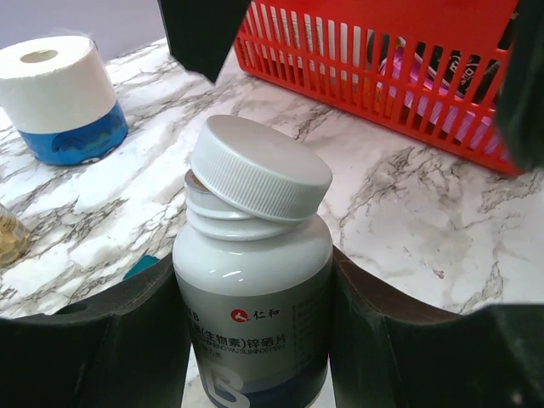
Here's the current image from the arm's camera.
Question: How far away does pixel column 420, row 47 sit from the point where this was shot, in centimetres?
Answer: Approximately 30 cm.

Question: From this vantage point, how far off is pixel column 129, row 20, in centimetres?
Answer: Approximately 56 cm.

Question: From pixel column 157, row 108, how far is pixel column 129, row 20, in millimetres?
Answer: Approximately 232 mm.

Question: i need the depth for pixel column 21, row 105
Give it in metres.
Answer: Approximately 0.33 m.

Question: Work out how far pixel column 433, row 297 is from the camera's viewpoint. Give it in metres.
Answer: Approximately 0.25 m.

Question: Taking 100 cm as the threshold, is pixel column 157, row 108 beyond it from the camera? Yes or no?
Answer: No.

